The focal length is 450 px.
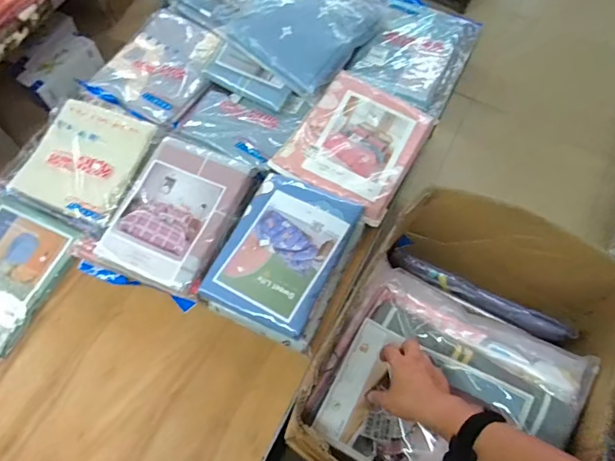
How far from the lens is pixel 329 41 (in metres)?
1.241

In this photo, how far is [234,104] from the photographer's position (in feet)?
3.942

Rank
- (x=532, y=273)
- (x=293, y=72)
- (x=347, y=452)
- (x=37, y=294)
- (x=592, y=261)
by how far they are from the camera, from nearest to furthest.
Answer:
1. (x=347, y=452)
2. (x=592, y=261)
3. (x=532, y=273)
4. (x=37, y=294)
5. (x=293, y=72)

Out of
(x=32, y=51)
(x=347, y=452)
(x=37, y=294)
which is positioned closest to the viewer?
(x=347, y=452)

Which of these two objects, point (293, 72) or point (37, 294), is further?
point (293, 72)

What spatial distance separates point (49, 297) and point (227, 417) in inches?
19.70

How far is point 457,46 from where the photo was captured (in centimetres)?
133.2

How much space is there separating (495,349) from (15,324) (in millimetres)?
990

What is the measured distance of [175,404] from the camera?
97.9 cm

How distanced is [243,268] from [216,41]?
68.8 centimetres

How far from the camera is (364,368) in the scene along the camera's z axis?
71.4cm

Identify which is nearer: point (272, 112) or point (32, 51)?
point (272, 112)

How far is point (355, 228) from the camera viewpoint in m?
1.089

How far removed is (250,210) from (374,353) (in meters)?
0.509

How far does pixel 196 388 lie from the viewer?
39.03 inches

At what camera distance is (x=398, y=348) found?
26.74 inches

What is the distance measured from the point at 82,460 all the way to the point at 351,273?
725 mm

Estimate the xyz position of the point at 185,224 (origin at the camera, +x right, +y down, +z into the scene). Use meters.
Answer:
(-0.287, -0.012, 1.046)

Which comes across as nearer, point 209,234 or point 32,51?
point 209,234

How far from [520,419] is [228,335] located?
613 mm

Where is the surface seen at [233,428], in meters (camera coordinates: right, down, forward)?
(-0.163, 0.436, 0.957)

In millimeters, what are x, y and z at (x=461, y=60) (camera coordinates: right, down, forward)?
(428, -472, 1316)

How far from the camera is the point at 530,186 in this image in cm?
185.8
